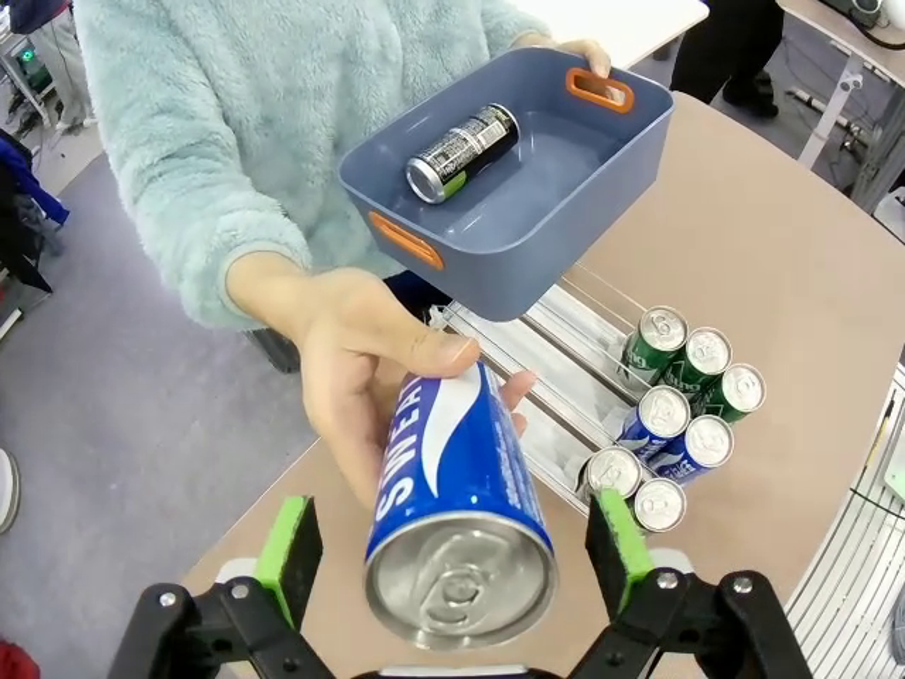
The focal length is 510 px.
**Question:** How much jaw opening does the black can at (x=439, y=170) require? [inches] Answer in JSON.
**Answer:** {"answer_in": 1.9}

**Question:** Could you work out the distance between the blue beverage can at (x=460, y=565) and the black can at (x=439, y=170)? [inches] Answer in JSON.
**Answer:** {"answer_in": 14.9}

**Question:** please estimate depth for the black can at (x=439, y=170)
[inches] Answer in JSON.
**Answer:** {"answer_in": 17.6}

